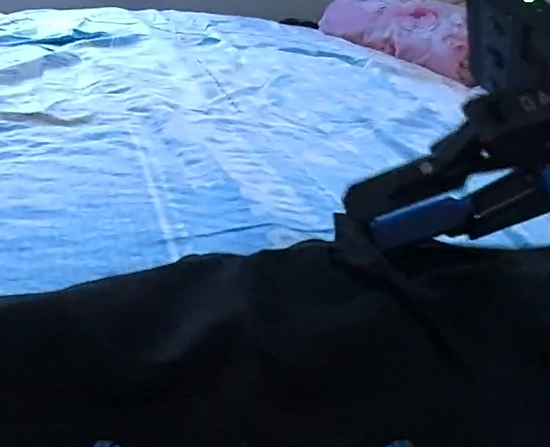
1. Camera distance of the bed seen at column 117, row 123?
~34.8 cm
2. What's the camera depth reading for the black pants seen at column 190, row 387?
~13.0 cm
3. What distance separates pixel column 199, row 216 from the camera?
~24.5 cm
4. Please report the distance between the lens and pixel column 5, row 312.
~13.5 cm
